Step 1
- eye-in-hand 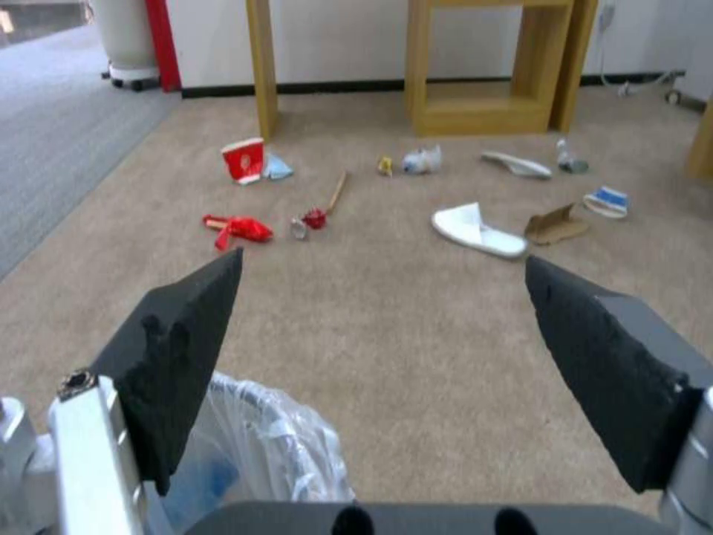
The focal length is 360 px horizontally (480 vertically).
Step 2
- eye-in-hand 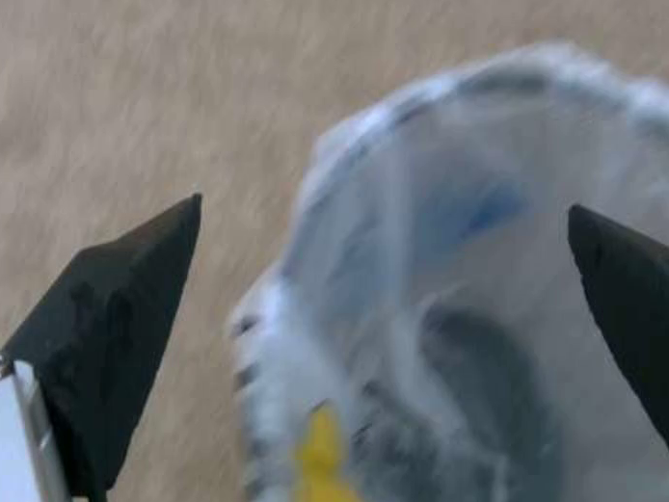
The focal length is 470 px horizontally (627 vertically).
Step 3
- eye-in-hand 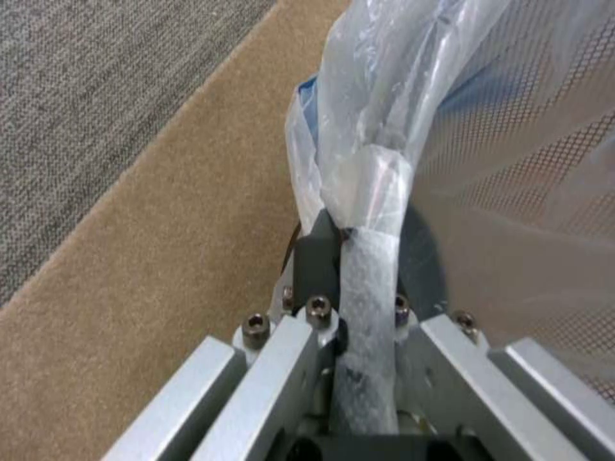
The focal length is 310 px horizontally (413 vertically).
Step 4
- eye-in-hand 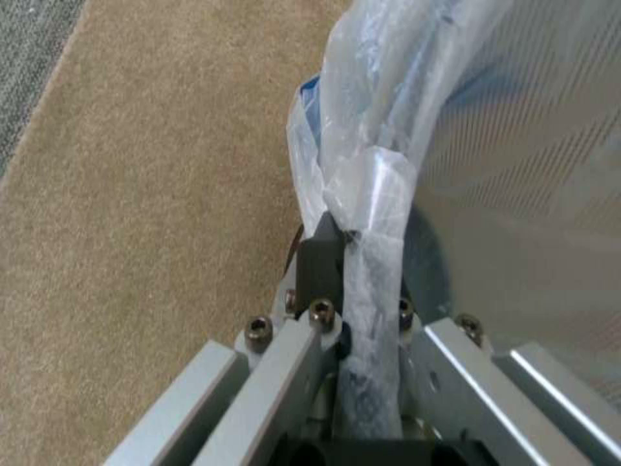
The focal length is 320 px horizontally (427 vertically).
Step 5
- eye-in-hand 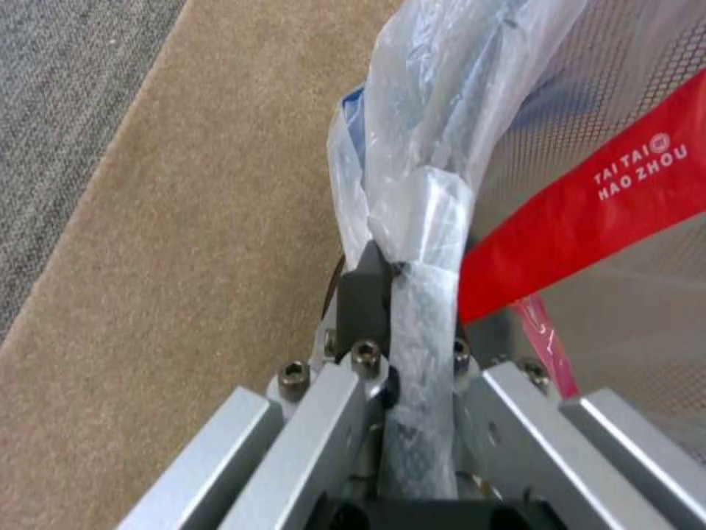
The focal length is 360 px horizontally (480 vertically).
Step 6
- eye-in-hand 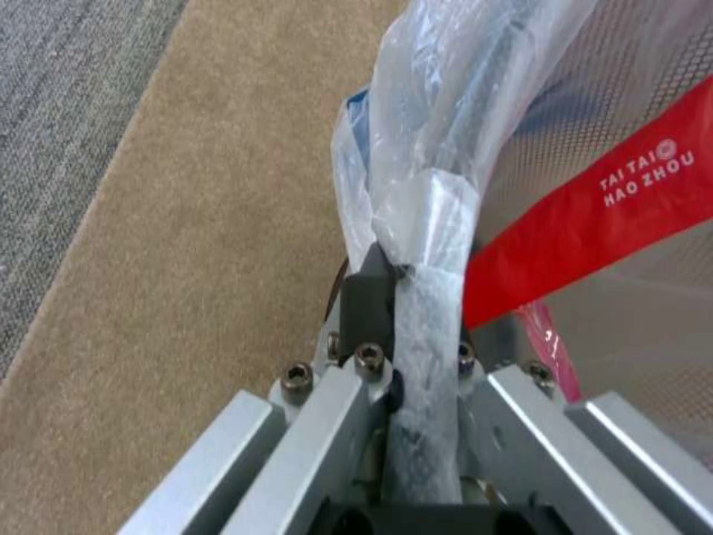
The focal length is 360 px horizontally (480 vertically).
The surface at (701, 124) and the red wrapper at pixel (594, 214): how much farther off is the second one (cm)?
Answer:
3 cm
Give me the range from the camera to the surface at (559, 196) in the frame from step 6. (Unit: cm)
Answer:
19 cm
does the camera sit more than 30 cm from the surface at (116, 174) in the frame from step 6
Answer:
yes
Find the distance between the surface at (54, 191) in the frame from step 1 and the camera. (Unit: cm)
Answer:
130 cm
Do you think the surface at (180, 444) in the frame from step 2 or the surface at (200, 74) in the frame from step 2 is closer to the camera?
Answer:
the surface at (180, 444) in the frame from step 2
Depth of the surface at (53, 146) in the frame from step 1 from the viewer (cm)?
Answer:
161 cm
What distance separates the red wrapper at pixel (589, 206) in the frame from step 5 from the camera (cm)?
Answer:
18 cm
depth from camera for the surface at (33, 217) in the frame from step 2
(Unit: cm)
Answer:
56 cm
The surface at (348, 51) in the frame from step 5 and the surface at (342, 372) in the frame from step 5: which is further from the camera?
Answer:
the surface at (348, 51) in the frame from step 5
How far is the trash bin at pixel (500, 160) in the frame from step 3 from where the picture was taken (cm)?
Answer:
22 cm
